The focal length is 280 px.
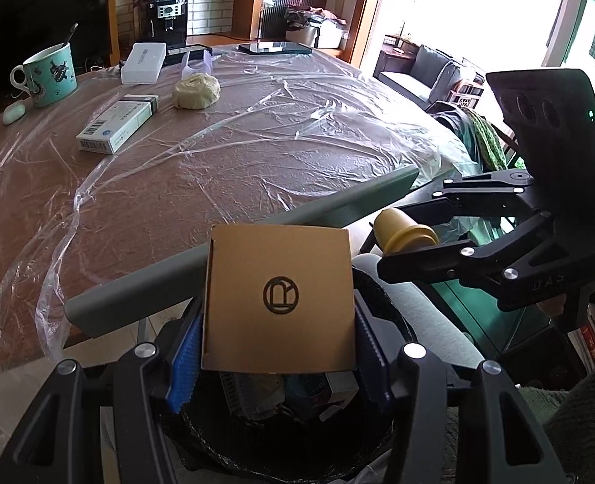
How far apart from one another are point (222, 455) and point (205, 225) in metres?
0.185

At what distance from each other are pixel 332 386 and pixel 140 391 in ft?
0.949

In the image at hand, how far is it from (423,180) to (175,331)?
0.279 metres

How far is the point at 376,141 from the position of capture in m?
0.290

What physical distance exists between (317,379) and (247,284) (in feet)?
0.898

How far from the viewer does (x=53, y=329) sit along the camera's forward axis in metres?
0.108

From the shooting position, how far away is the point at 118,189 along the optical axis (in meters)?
0.184

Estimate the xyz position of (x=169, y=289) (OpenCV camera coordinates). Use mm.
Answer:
(-71, 27, 144)

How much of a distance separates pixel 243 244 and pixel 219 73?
1.143ft

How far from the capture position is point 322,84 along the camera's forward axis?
1.213 feet

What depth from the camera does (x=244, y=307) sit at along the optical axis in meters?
0.096

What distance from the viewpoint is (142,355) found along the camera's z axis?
0.226 feet

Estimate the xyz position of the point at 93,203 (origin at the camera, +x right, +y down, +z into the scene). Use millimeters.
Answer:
(-156, -28, 172)

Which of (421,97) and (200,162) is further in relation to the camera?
(421,97)

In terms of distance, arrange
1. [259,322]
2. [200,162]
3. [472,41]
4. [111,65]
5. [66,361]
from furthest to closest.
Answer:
[472,41]
[111,65]
[200,162]
[259,322]
[66,361]

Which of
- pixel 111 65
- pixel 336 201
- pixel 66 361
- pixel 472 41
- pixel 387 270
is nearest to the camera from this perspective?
pixel 66 361

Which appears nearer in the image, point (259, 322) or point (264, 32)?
point (259, 322)

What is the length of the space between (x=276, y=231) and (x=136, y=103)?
24.9 cm

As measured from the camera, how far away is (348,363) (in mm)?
91

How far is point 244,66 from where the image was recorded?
0.368 meters

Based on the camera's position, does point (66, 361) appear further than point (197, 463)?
No

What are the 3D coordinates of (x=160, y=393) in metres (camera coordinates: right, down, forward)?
(-0.036, 0.042, 0.061)

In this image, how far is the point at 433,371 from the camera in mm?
67
